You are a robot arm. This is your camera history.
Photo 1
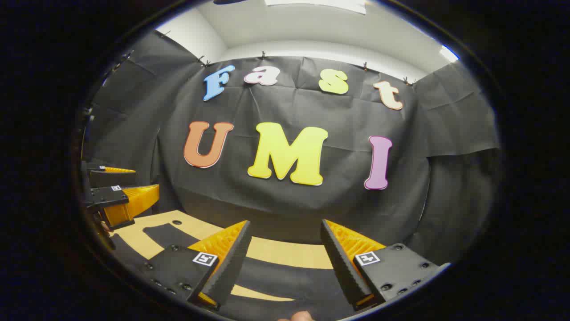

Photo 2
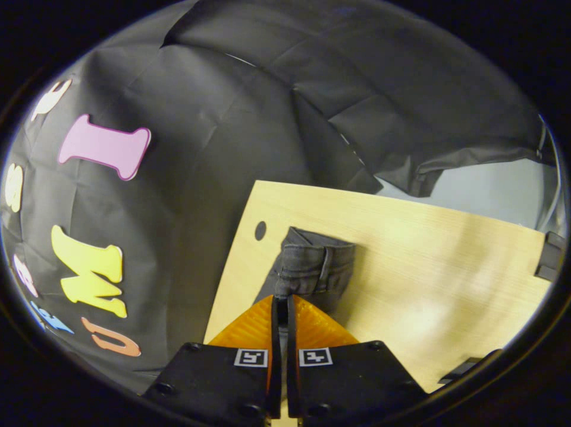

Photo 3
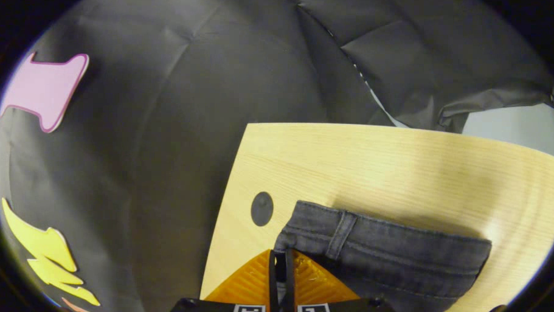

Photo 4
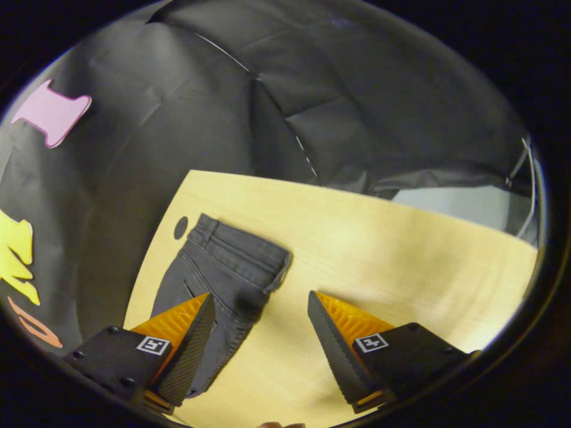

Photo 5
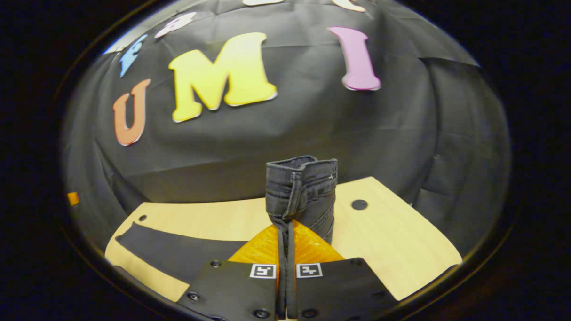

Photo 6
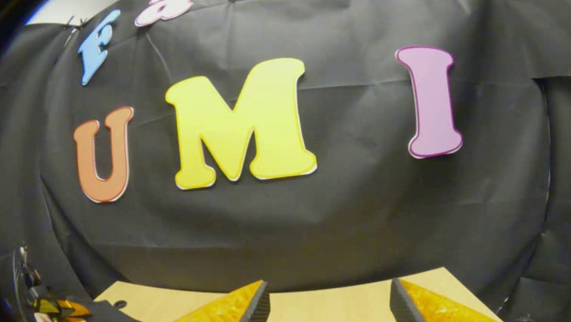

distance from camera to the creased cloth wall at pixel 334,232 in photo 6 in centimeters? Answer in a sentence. From where the picture was taken, the creased cloth wall at pixel 334,232 in photo 6 is about 60.1 cm away.
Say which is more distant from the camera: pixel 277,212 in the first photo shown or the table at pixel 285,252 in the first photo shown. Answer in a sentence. Seen from the camera, of pixel 277,212 in the first photo shown and the table at pixel 285,252 in the first photo shown the further one is pixel 277,212 in the first photo shown.
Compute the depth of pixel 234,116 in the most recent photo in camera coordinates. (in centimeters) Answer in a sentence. The depth of pixel 234,116 in the most recent photo is 60.7 cm.
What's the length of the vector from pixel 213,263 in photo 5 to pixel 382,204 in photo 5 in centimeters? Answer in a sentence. The direct distance between pixel 213,263 in photo 5 and pixel 382,204 in photo 5 works out to 46.3 cm.
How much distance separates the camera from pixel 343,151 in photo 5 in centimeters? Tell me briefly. Pixel 343,151 in photo 5 sits 58.5 cm from the camera.
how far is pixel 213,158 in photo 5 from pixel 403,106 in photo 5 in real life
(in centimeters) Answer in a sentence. The Euclidean distance from pixel 403,106 in photo 5 to pixel 213,158 in photo 5 measures 86.8 cm.
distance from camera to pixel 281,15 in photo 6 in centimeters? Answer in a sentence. Seen from the camera, pixel 281,15 in photo 6 lies at a depth of 58.4 cm.
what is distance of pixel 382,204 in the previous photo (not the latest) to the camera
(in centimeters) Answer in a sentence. The camera sees pixel 382,204 in the previous photo (not the latest) at a depth of 37.3 cm.
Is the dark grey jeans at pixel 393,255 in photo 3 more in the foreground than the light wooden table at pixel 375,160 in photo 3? Yes.
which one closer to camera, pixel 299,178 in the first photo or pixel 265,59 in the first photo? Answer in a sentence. Measured from the camera, the closer of pixel 299,178 in the first photo and pixel 265,59 in the first photo is pixel 299,178 in the first photo.
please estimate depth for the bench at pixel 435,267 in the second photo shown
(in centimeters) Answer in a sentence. The bench at pixel 435,267 in the second photo shown appears at a camera distance of 17.0 cm.
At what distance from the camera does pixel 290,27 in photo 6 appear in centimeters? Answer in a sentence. The distance from the camera to pixel 290,27 in photo 6 is 58.3 cm.
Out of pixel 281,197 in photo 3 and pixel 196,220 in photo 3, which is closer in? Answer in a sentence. Measured from the camera, the closer of pixel 281,197 in photo 3 and pixel 196,220 in photo 3 is pixel 281,197 in photo 3.
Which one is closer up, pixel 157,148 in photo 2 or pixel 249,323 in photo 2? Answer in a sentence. Of pixel 249,323 in photo 2 and pixel 157,148 in photo 2, the one nearer the lens is pixel 249,323 in photo 2.
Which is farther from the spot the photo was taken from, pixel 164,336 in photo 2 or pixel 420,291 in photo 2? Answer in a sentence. Of pixel 164,336 in photo 2 and pixel 420,291 in photo 2, the one sitting further away is pixel 164,336 in photo 2.
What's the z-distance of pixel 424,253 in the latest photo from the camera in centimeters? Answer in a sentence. Pixel 424,253 in the latest photo appears at a camera distance of 56.9 cm.
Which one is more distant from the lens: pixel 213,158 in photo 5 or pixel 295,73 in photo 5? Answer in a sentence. Between pixel 213,158 in photo 5 and pixel 295,73 in photo 5, the greater distance from the camera belongs to pixel 213,158 in photo 5.
